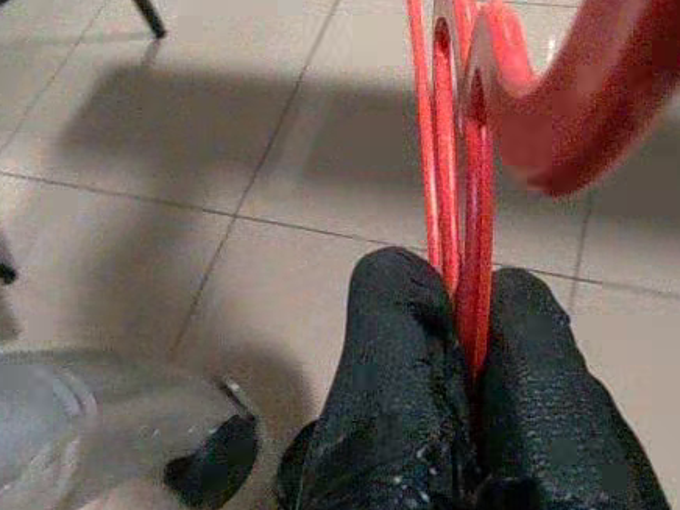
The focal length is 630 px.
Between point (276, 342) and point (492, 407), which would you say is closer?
point (492, 407)

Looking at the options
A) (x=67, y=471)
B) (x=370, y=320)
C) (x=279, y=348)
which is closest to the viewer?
(x=370, y=320)

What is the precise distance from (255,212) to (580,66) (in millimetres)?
984

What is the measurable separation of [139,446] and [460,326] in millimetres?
387

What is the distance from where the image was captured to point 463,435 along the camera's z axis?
0.208 ft

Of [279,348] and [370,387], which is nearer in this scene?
[370,387]

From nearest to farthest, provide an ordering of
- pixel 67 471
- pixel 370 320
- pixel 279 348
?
pixel 370 320 < pixel 67 471 < pixel 279 348

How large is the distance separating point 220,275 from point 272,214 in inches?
4.84

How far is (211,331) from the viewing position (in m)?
0.943

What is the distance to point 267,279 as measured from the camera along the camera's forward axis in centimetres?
95.5

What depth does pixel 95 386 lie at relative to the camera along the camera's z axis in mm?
409

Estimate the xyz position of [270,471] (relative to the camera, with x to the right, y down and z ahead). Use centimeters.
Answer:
(-6.6, 20.9, 62.4)

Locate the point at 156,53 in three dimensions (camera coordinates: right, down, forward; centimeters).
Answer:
(-36.4, -40.3, 128.5)

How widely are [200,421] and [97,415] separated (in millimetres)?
108

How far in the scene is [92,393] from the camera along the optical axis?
401mm

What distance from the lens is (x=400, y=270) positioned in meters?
0.078

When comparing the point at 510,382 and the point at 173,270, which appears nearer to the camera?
the point at 510,382

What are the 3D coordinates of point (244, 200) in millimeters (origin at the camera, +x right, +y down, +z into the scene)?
(-153, -89, 1039)

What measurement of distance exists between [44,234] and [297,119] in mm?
480

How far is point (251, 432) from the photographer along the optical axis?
1.792ft

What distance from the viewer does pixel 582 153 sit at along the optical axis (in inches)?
2.05

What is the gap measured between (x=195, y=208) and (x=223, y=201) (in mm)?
50

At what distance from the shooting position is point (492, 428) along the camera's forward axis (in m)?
0.064
